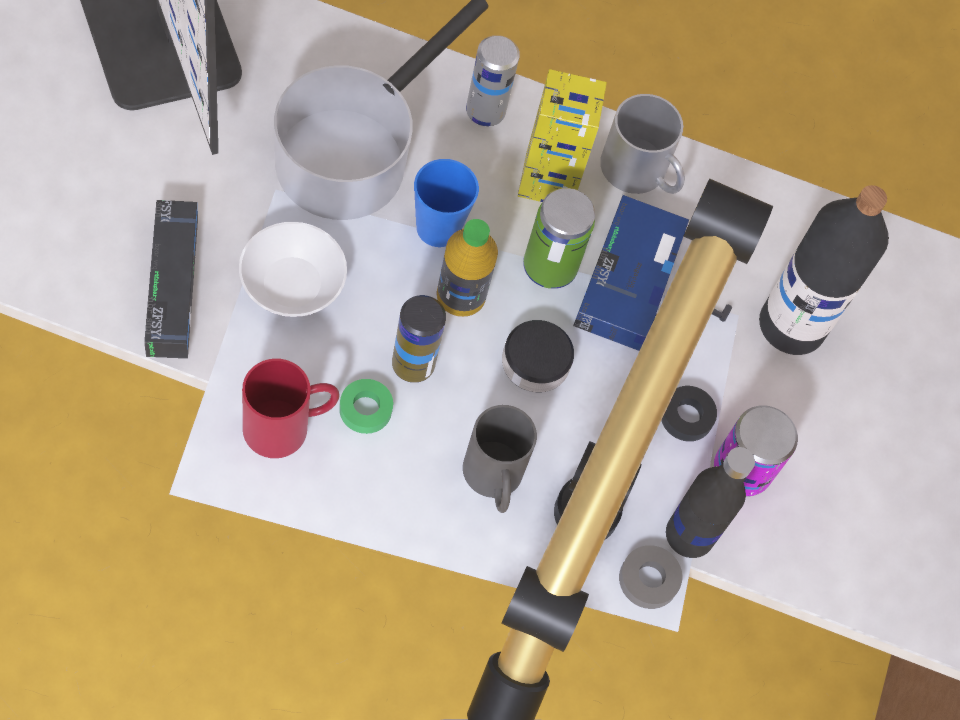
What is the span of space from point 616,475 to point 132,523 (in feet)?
4.00

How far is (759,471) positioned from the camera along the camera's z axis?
196.4cm

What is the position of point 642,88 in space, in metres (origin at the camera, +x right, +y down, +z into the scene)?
(0.291, -0.486, 3.043)

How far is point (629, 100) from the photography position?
7.053 ft

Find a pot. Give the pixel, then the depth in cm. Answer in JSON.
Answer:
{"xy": [352, 131], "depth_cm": 218.9}

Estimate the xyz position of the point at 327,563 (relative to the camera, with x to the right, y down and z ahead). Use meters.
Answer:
(-0.232, 0.310, 2.589)

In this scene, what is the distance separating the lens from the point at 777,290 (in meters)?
2.07

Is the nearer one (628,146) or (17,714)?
(628,146)

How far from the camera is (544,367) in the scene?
204.1 centimetres

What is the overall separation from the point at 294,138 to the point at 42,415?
73.8cm

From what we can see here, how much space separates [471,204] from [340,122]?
0.25 metres

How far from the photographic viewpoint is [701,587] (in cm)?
264.6

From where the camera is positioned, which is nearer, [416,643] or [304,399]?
[304,399]

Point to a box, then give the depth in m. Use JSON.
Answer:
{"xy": [631, 273], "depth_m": 2.108}

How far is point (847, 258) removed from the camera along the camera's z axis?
6.294ft

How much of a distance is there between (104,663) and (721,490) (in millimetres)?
1074

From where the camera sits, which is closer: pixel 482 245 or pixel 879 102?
pixel 482 245

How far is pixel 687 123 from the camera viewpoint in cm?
302.2

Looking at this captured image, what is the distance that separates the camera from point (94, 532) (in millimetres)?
2565
